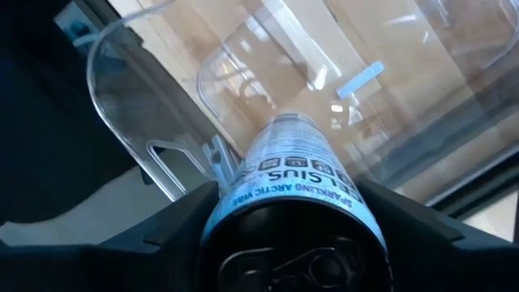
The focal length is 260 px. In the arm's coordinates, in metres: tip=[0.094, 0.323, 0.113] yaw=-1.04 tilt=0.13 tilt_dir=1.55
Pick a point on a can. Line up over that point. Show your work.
Can: at (290, 220)
Where the gripper would land: (290, 190)
Gap right in the picture ≈ 0.001 m
Gap up in the picture ≈ 0.011 m (measured in the arm's xy plane; from this camera angle, the point appears below the landing spot)
Picture right, in the arm's axes = (cos(yaw), sin(yaw)) = (cos(-1.04), sin(-1.04)) = (0.506, -0.862)
Picture up, in the arm's axes = (-sin(yaw), cos(yaw)) = (0.862, 0.506)
Move = gap right × picture right + gap up × picture up = 0.001 × (0.506, -0.862) + 0.011 × (0.862, 0.506) = (0.010, 0.005) m
New position = tip + move = (0.094, 0.323) + (0.010, 0.005) = (0.104, 0.328) m
Length of the move = √(0.010² + 0.005²) = 0.011 m
Lined up already (within 0.02 m)? 0.011 < 0.02, so yes
